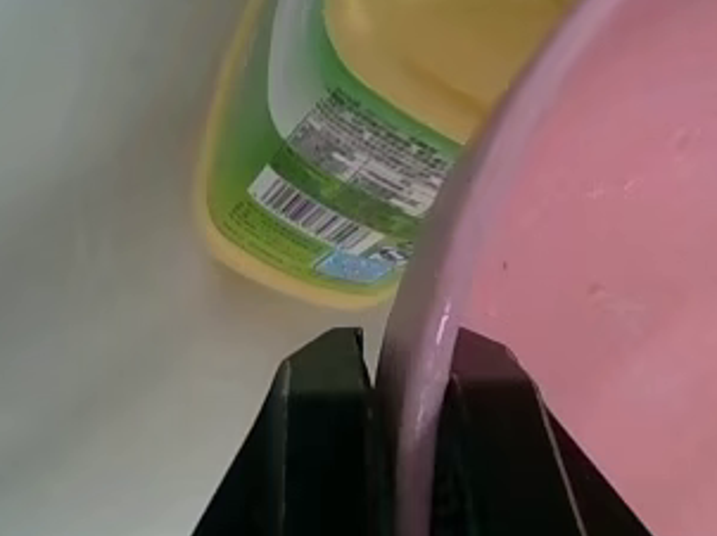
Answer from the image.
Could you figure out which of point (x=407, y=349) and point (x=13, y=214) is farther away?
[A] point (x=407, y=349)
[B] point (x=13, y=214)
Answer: B
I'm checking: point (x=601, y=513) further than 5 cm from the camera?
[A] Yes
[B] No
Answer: A
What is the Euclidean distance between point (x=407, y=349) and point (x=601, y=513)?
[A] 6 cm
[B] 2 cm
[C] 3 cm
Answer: B
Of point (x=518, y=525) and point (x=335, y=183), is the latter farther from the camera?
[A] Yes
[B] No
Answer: A
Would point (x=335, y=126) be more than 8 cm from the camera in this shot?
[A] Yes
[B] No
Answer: A
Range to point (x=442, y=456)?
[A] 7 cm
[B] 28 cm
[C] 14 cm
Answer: A
